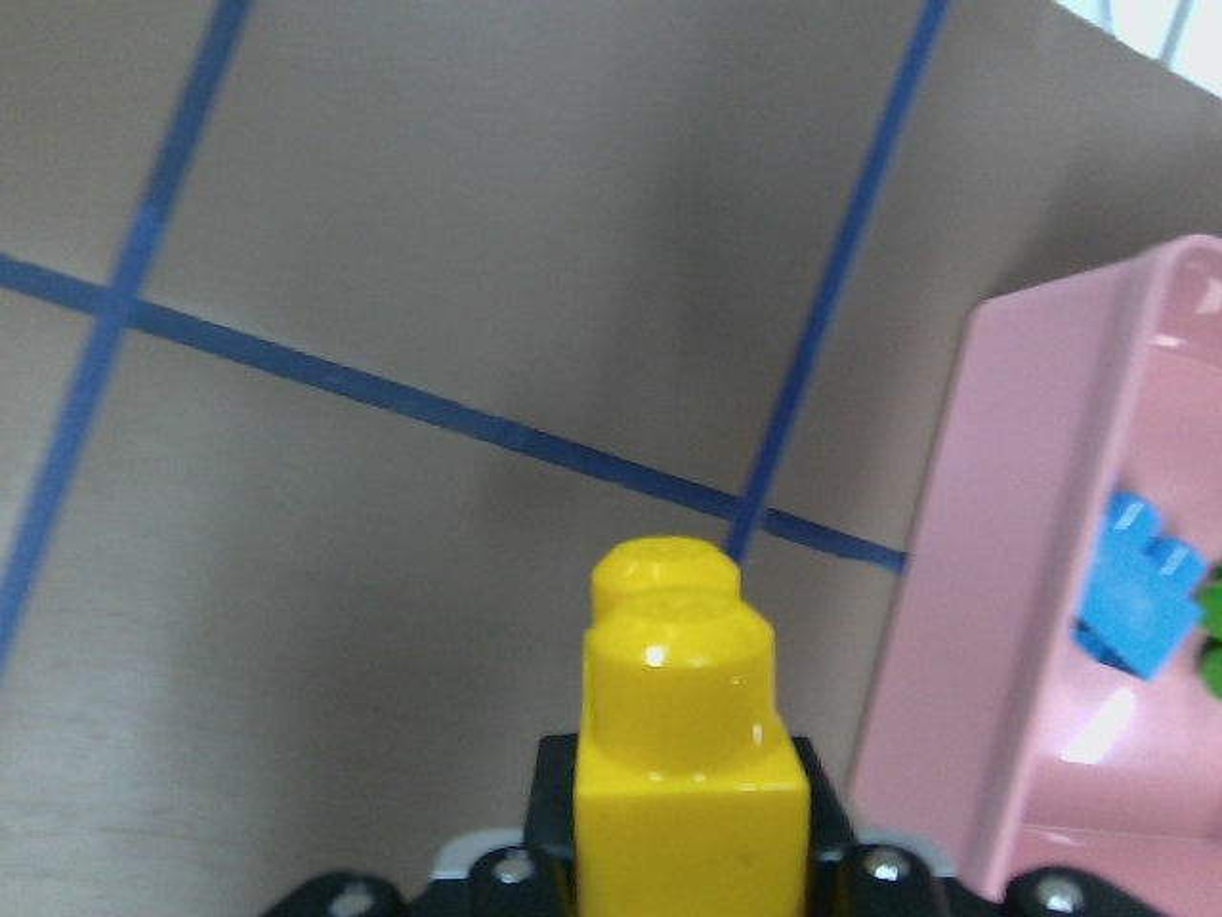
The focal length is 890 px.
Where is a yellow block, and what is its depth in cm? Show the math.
Position in the image: (694, 791)
Endpoints: (579, 746), (791, 746)
Span in pixels = 791 - 579 = 212 px
Actual span ≈ 3.2 cm
Depth = focal length × actual span / span in pixels = 890 × 3.2 / 212 = 13.4 cm
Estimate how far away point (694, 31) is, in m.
0.327
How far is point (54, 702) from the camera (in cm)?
30.1
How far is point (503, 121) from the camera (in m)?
0.315
